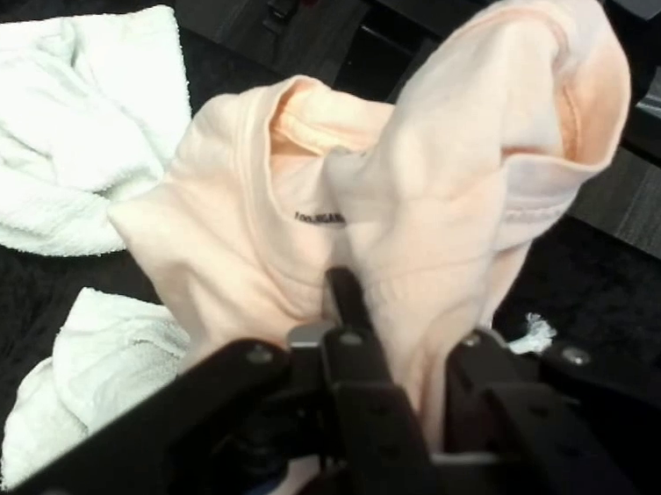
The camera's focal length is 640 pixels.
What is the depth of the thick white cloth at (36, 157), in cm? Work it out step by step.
Actual size ≈ 19.1 cm
Edge pixels: (21, 23), (48, 254)
Apparent size = sqrt((48 - 21)^2 + (254 - 23)^2) = 233 px
Distance = focal length * actual size / apparent size = 640 * 19.1 / 233 = 52.5 cm
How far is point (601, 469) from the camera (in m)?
0.084
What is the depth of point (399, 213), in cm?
14.1
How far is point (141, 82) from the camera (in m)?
0.519
